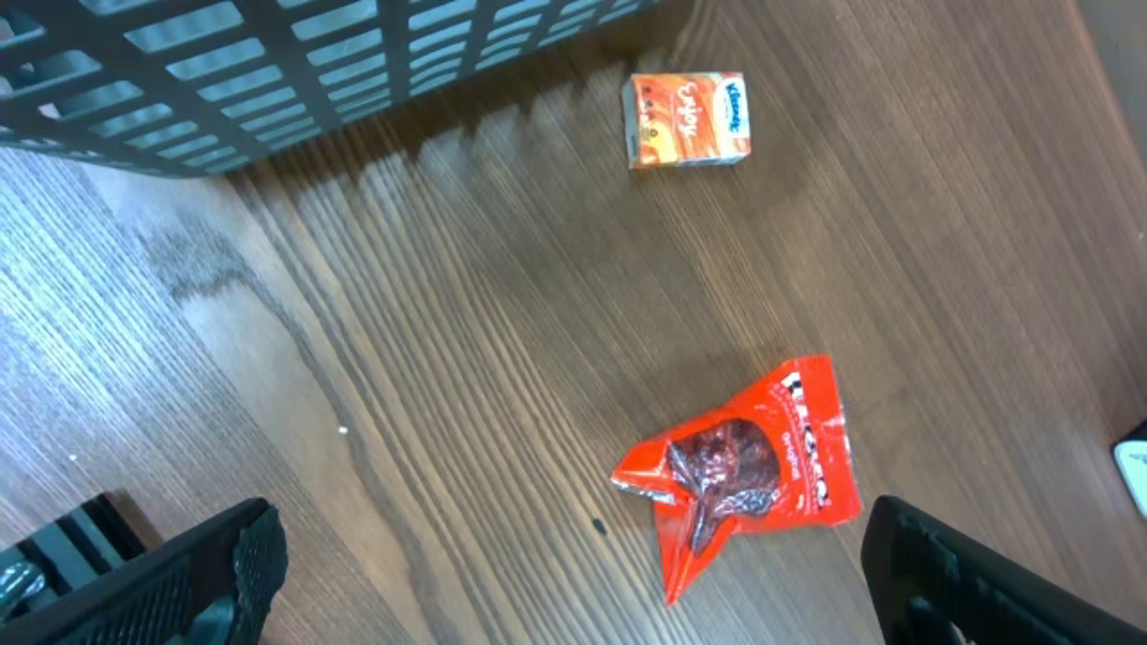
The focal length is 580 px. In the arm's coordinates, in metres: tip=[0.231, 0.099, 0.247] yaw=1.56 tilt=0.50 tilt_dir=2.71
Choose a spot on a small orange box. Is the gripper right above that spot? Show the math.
Small orange box: pixel (687, 108)
Where the gripper would land: (476, 379)
Error right in the picture ≈ 0.121 m
Error up in the picture ≈ 0.162 m
Picture right, in the arm's axes = (cos(yaw), sin(yaw)) = (cos(1.56), sin(1.56)) = (0.011, 1.000)
Picture up, in the arm's axes = (-sin(yaw), cos(yaw)) = (-1.000, 0.011)
Move = error right × picture right + error up × picture up = 0.121 × (0.011, 1.000) + 0.162 × (-1.000, 0.011) = (-0.161, 0.123) m
Goal = tip + move = (0.231, 0.099) + (-0.161, 0.123) = (0.070, 0.222) m
Length of the move = √((-0.161)² + 0.123²) = 0.203 m
Lined up (within 0.02 m)? 0.203 ≥ 0.02, so no
